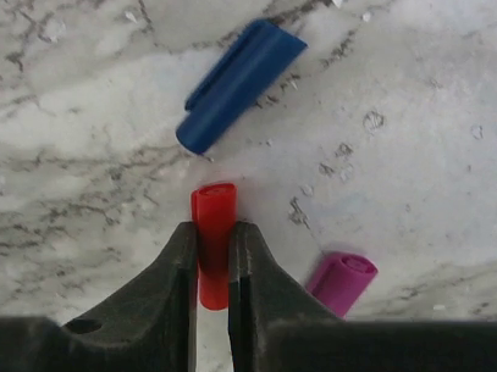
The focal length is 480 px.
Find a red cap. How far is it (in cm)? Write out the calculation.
Position in the image: (211, 200)
Edges: (213, 184), (213, 309)
Apparent span = 309 - 184 = 125 px
Actual span ≈ 3.9 cm
Distance = focal length * actual span / apparent span = 480 * 3.9 / 125 = 15.0 cm
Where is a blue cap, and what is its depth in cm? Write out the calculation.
Position in the image: (264, 51)
Edges: (180, 141), (282, 30)
Apparent span = sqrt((282 - 180)^2 + (141 - 30)^2) = 151 px
Actual span ≈ 4.0 cm
Distance = focal length * actual span / apparent span = 480 * 4.0 / 151 = 12.7 cm
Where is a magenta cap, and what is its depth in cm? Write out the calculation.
Position in the image: (342, 275)
Edges: (322, 263), (360, 293)
Apparent span = sqrt((360 - 322)^2 + (293 - 263)^2) = 48 px
Actual span ≈ 1.4 cm
Distance = focal length * actual span / apparent span = 480 * 1.4 / 48 = 14.0 cm
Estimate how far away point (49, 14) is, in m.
0.130
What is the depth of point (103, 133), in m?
0.143
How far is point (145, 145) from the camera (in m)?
0.143
